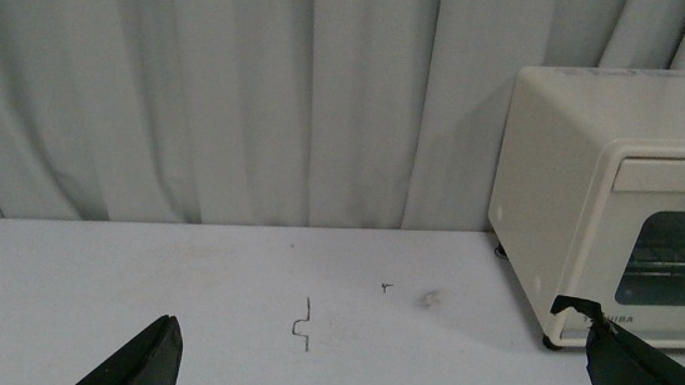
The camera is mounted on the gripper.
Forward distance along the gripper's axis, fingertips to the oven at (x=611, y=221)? ~0.218 m.
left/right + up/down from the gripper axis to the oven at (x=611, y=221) Right 0.187 m, down 0.107 m.
